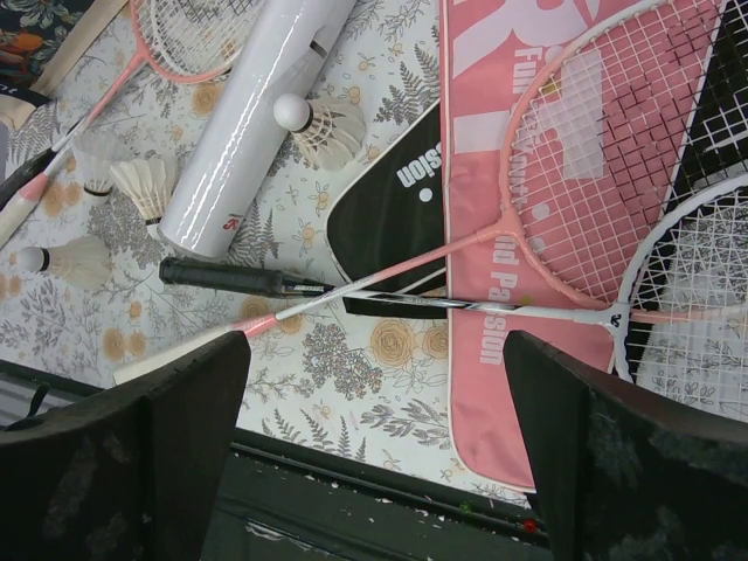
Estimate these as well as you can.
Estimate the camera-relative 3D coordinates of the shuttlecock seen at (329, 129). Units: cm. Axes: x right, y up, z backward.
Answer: (-4.0, 12.7, -37.1)
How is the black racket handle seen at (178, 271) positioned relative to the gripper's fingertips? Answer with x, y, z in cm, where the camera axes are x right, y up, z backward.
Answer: (-19.9, 3.3, -30.9)
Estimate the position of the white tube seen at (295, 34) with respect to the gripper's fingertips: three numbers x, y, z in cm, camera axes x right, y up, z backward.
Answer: (-6.6, 22.3, -22.0)
